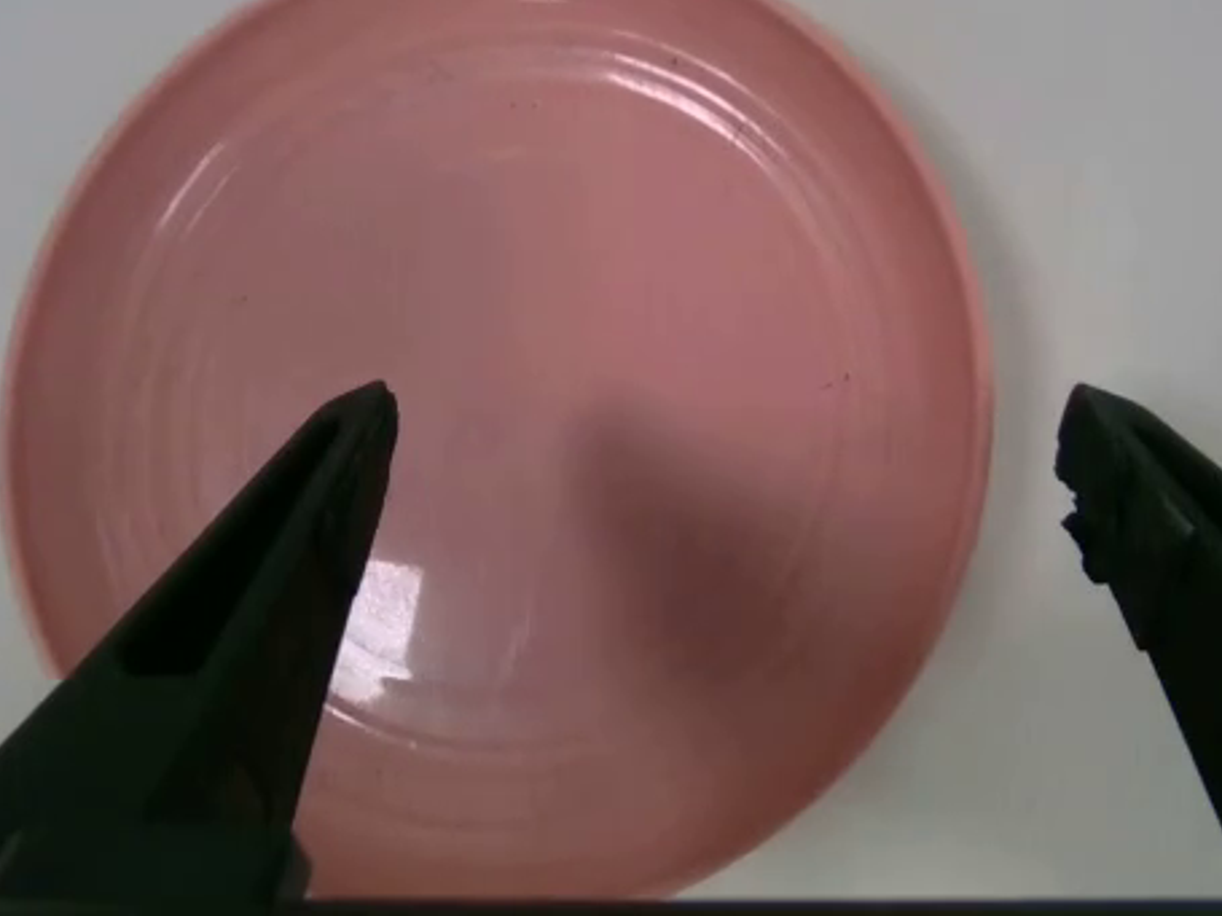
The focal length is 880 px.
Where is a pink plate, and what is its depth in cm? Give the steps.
Pixel: (500, 409)
Edge pixels: (1, 423), (989, 423)
Apparent size = 989 - 1 = 988 px
Real size ≈ 17.8 cm
Depth = focal length × real size / apparent size = 880 × 17.8 / 988 = 15.9 cm
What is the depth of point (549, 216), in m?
0.169
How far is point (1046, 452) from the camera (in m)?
0.155
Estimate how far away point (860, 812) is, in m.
0.151
